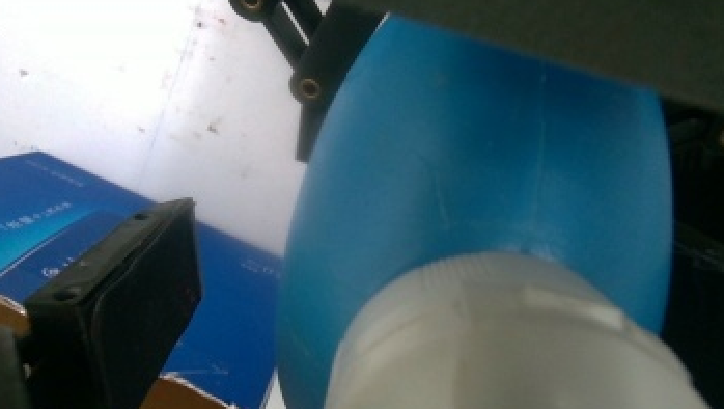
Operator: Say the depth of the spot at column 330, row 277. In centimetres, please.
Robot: 7.0 cm.
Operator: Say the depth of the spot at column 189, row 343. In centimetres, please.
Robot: 24.1 cm.
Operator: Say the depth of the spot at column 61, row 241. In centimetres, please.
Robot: 26.4 cm.
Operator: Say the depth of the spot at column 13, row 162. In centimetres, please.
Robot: 31.7 cm.
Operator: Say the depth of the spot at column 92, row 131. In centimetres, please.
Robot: 34.6 cm.
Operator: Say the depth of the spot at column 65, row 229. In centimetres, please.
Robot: 27.7 cm.
